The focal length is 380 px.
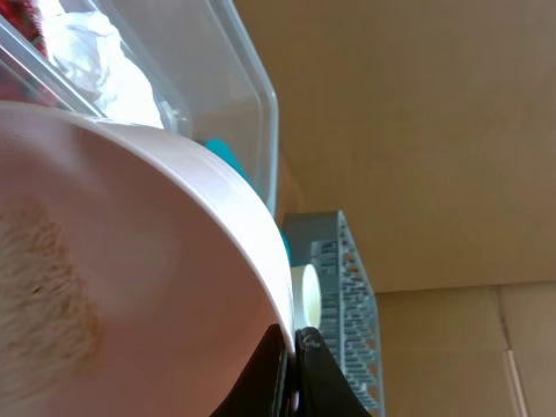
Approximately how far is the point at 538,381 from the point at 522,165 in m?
0.67

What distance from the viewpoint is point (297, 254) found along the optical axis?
2.127 feet

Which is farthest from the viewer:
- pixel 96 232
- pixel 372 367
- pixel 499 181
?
pixel 372 367

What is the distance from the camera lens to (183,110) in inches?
15.18

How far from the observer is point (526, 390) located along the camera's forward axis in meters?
0.99

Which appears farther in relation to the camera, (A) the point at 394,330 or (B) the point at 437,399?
(A) the point at 394,330

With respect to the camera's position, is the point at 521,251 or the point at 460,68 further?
the point at 521,251

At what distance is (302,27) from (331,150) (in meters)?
0.25

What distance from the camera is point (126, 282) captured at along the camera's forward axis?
0.16 m

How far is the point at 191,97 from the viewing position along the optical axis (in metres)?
0.37

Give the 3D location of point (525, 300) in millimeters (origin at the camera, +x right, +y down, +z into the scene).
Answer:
(755, 281, 1109)

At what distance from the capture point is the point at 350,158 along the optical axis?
0.74m

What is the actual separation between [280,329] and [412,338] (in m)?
1.20

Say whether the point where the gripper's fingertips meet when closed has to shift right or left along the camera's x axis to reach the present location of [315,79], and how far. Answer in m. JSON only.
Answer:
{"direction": "right", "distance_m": 0.059}

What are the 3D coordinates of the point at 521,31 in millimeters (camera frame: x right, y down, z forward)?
(345, -250, 514)

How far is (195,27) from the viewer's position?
1.003 feet

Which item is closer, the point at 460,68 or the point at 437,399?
the point at 460,68

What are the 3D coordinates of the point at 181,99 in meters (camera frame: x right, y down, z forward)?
(-0.096, -0.109, 0.378)

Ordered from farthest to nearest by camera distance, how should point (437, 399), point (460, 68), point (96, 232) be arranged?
point (437, 399) → point (460, 68) → point (96, 232)

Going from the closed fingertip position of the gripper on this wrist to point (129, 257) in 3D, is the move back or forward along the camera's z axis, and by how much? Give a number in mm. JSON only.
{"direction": "forward", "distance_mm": 59}

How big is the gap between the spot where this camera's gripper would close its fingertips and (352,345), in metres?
0.84

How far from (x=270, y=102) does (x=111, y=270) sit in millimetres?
250

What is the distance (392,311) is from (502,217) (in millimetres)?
502

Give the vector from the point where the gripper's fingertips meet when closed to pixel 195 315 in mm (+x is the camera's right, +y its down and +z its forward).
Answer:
(-36, 9, 57)

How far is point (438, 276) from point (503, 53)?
0.74m

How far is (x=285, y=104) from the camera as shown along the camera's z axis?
655 millimetres

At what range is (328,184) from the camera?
2.671ft
